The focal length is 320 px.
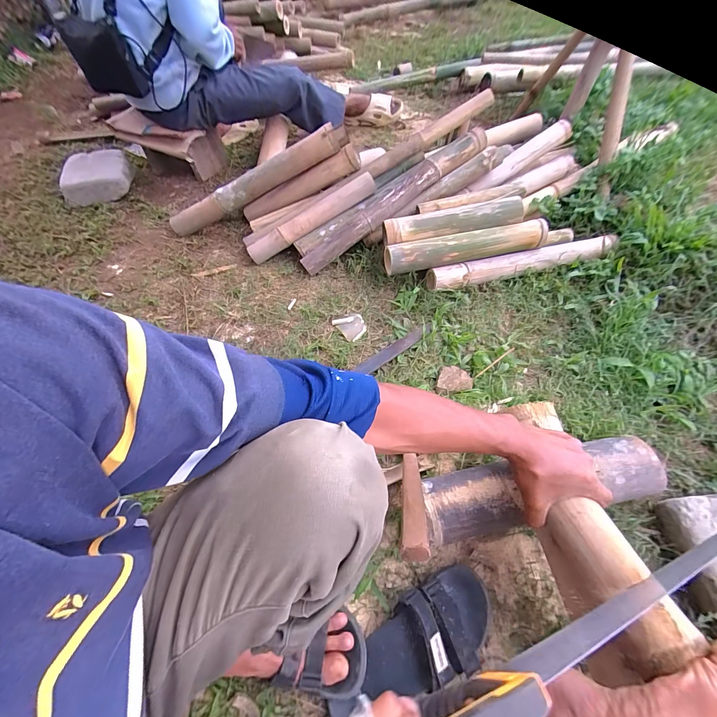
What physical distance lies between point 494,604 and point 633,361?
0.576 m

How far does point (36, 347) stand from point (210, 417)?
9.6 cm

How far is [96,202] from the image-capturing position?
3.799ft

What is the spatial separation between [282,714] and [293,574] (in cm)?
45.3

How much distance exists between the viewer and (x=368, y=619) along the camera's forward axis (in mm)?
519

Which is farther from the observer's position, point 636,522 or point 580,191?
point 580,191

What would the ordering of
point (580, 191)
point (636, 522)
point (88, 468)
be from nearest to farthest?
point (88, 468) < point (636, 522) < point (580, 191)

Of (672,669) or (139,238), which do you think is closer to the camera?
(672,669)

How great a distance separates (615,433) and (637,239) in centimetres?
51.3

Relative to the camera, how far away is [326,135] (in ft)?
2.848

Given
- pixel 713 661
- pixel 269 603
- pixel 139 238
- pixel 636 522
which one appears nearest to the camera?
pixel 269 603

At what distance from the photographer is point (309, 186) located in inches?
38.91

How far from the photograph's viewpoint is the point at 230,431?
239 mm

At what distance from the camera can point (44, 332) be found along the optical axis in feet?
0.536

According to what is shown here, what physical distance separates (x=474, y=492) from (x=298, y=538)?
40.4 centimetres

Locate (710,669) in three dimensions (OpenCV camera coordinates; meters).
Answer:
(0.317, 0.280, 0.291)

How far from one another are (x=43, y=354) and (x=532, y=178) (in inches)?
45.60

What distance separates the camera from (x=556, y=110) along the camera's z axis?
1279mm

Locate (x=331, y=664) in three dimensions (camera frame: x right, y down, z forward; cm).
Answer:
(-3.8, 43.5, 46.0)

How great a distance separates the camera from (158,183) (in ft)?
4.169

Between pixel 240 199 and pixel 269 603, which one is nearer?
pixel 269 603

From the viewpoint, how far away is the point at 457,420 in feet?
1.204

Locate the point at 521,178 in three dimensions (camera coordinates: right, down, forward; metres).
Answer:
(0.468, -0.519, 0.930)
